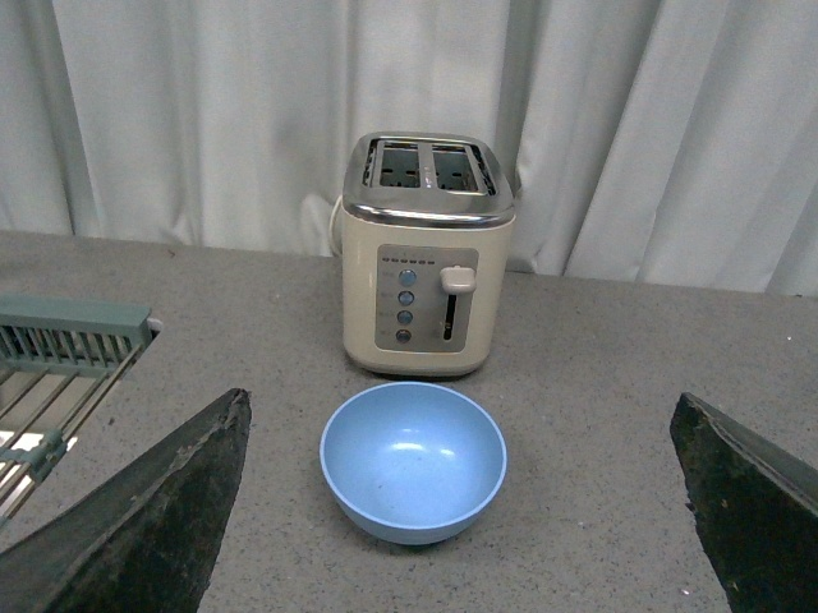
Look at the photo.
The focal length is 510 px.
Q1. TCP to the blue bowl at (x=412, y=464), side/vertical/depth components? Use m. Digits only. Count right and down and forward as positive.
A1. -0.007, 0.254, 0.227

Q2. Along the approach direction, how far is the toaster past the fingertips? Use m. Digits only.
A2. 0.314

